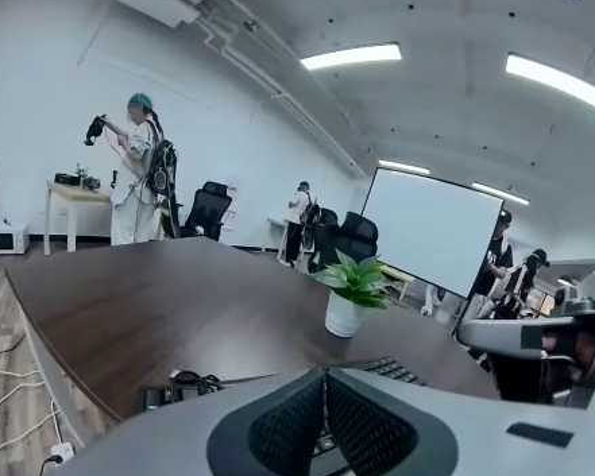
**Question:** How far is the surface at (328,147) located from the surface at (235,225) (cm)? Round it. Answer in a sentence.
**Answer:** The estimated distance from the surface at (235,225) to the surface at (328,147) is 287 cm.

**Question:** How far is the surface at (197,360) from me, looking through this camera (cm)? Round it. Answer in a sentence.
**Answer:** Along the camera's viewing axis, the surface at (197,360) is 25 cm out.

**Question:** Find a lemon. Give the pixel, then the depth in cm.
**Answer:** No lemon in view, so I can't say.

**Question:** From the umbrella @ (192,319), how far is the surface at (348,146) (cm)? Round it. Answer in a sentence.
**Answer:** I can't tell, because I don't see any umbrella.

